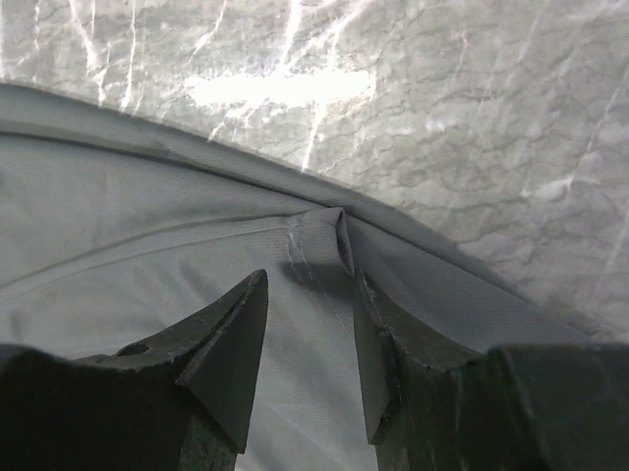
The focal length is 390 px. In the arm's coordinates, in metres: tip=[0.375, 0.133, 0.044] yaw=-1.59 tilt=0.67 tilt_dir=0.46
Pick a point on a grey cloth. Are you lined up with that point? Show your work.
Grey cloth: at (134, 220)
Going straight down, the gripper lands at: (327, 262)
Error right in the picture: about -0.107 m
Error up in the picture: about 0.010 m
Picture right, in the arm's axes = (cos(yaw), sin(yaw)) = (cos(-1.59), sin(-1.59)) = (-0.019, -1.000)
Picture up, in the arm's axes = (-sin(yaw), cos(yaw)) = (1.000, -0.019)
Move = error right * picture right + error up * picture up = -0.107 * (-0.019, -1.000) + 0.010 * (1.000, -0.019) = (0.012, 0.107) m
Goal = tip + move = (0.375, 0.133) + (0.012, 0.107) = (0.387, 0.240) m
Distance to move = sqrt(0.012^2 + 0.107^2) = 0.108 m
Lined up (within 0.02 m)? 0.108 >= 0.02, so no
